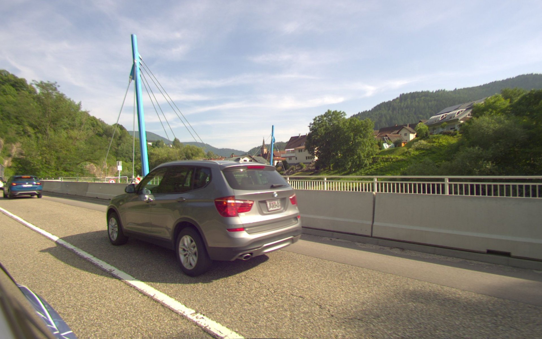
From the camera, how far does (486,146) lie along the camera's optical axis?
41.3 metres

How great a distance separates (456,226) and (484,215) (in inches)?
17.3

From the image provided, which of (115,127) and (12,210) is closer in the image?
(12,210)

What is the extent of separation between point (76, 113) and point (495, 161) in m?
66.2

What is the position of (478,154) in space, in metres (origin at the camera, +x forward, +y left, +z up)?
(36.71, -27.62, 1.83)

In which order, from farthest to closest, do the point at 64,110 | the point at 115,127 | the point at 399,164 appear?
the point at 399,164 > the point at 64,110 > the point at 115,127

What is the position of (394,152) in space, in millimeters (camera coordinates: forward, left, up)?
(73588, -33336, 4137)

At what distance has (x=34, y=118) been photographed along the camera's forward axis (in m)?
37.1

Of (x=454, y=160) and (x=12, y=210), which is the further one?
(x=454, y=160)

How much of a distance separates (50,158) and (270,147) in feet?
144

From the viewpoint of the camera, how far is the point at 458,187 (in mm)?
8097

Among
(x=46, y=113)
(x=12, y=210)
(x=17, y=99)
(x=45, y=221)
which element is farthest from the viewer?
(x=46, y=113)

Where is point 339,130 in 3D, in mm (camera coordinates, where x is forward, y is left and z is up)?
(70836, -18220, 9402)

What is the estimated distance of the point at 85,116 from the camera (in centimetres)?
4157

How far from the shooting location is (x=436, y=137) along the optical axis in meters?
70.7

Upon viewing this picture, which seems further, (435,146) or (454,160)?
(435,146)

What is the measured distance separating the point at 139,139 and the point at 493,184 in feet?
100

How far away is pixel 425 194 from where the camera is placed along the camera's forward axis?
17.2 ft

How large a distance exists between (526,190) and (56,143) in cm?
4640

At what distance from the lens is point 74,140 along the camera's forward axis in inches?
1596

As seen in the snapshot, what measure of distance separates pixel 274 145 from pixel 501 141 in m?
43.0

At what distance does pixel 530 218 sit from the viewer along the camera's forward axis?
167 inches

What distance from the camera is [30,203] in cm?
1673
